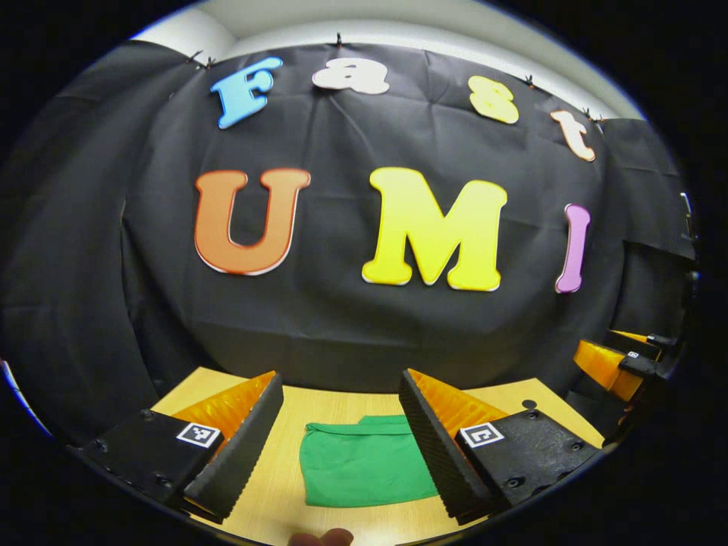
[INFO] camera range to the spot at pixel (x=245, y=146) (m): 0.478
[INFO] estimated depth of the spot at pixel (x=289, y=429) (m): 0.386
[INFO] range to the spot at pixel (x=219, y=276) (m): 0.514
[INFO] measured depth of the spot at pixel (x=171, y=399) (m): 0.356
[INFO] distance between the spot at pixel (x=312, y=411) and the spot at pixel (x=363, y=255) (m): 0.425
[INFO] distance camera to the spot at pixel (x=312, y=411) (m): 0.464
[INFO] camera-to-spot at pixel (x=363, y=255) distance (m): 0.527
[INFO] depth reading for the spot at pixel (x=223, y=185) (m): 0.488
